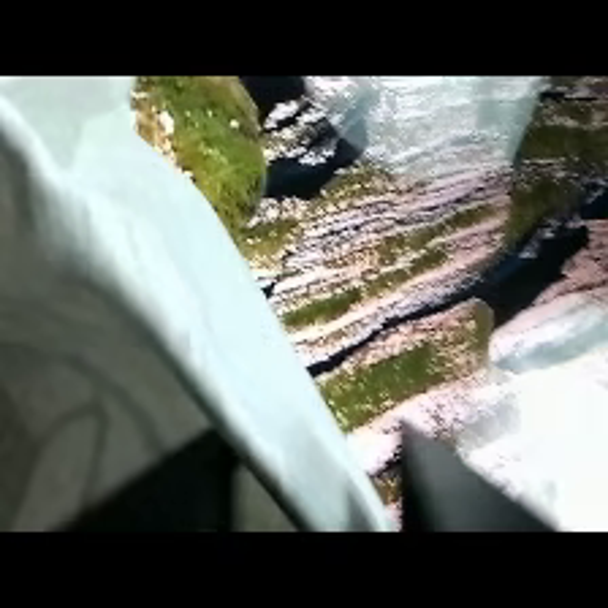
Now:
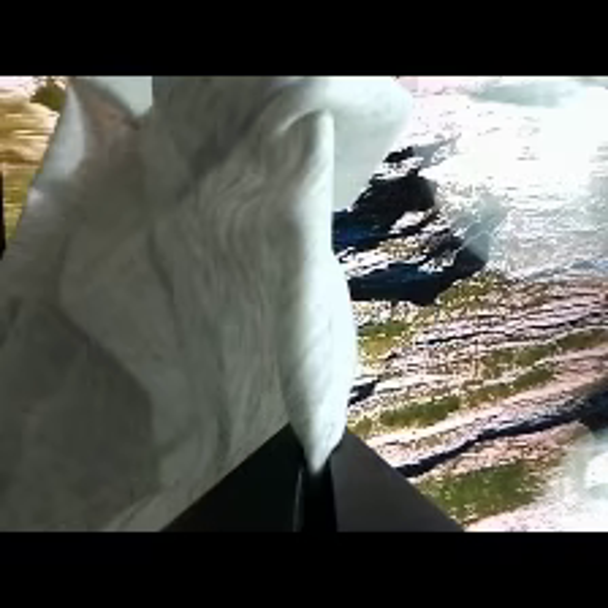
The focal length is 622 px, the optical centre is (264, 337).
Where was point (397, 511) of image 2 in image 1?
on the gripper
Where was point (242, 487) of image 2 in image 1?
on the gripper
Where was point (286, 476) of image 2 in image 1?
on the gripper
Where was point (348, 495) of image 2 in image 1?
on the gripper
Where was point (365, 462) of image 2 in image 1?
on the gripper
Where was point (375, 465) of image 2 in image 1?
on the gripper
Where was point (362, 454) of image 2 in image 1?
on the gripper
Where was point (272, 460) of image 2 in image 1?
on the gripper
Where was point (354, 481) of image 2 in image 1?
on the gripper
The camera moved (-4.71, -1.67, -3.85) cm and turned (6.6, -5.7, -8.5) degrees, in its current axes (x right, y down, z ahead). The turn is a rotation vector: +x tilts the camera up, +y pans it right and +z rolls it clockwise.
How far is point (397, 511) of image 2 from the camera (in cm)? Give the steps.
Match in image 1: it moves with the camera, so can't triangulate
Estimated depth ≈ 11.0 cm
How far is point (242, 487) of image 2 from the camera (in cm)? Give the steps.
Match in image 1: it moves with the camera, so can't triangulate
Estimated depth ≈ 12.0 cm
